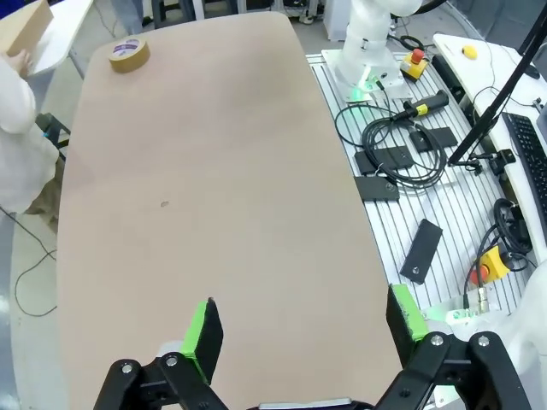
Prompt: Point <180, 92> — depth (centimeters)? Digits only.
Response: 65.2

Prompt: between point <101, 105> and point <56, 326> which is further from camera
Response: point <56, 326>

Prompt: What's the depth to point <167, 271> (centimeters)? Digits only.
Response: 49.5

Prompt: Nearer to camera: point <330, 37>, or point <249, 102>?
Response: point <249, 102>

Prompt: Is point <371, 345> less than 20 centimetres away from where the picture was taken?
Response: no

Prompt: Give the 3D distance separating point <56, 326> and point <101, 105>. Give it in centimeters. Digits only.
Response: 124.1

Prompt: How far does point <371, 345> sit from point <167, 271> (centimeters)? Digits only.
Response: 35.9

